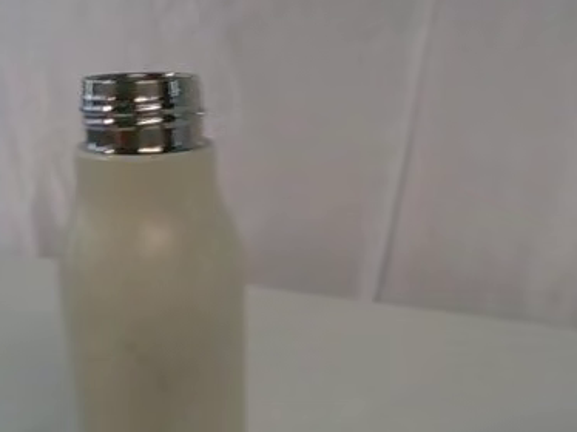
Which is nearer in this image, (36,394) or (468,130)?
(36,394)

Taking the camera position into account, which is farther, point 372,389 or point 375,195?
point 375,195

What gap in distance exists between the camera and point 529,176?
1.834 ft

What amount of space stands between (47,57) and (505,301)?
0.550 m

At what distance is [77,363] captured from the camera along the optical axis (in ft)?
0.673

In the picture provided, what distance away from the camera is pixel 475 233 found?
0.583 m

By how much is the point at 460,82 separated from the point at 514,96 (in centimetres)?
4.7

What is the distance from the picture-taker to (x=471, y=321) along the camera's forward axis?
0.538 m

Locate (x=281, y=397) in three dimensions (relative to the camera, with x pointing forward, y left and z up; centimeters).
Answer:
(41.6, 0.5, -12.7)

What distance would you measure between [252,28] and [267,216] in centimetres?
18.5

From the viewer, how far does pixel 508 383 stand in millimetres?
438

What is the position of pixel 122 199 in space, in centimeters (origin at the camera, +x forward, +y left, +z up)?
(18.7, 5.2, 0.5)

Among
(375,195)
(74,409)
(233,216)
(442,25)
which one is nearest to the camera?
(74,409)

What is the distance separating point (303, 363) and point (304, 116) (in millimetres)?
252

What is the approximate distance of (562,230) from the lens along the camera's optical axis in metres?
0.563

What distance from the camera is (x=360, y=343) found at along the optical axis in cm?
49.6

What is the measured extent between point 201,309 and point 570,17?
456 millimetres

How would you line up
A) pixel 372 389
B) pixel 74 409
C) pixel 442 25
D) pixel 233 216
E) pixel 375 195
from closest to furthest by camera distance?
1. pixel 74 409
2. pixel 372 389
3. pixel 442 25
4. pixel 375 195
5. pixel 233 216

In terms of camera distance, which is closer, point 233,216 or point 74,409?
point 74,409

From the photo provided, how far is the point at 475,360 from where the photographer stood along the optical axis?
18.50 inches

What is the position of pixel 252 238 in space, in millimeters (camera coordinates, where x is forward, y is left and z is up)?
(650, 39, -25)

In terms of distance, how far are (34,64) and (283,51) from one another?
295mm

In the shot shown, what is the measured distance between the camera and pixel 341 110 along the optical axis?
1.937ft
